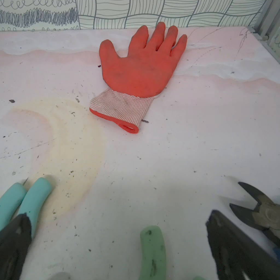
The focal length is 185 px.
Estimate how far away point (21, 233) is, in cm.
8.8
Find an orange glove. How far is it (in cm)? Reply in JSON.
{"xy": [142, 65], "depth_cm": 26.4}
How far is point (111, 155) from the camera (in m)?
0.196
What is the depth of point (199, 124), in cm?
21.8
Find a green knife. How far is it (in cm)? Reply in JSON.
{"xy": [152, 252], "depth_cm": 13.5}
